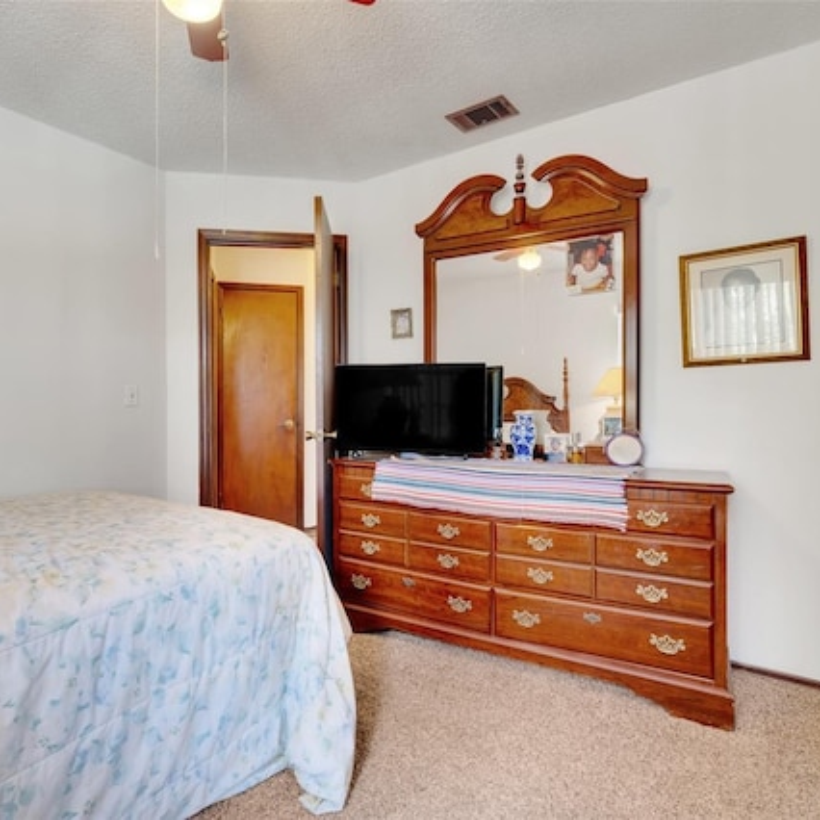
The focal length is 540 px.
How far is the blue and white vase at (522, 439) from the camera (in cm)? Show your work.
Endpoints: (522, 411), (522, 460)
True size ≈ 22.7 cm
Apparent size = 460 − 411 = 49 px
Distance from the camera = focal length × true size / apparent size = 540 × 22.7 / 49 = 250.2 cm
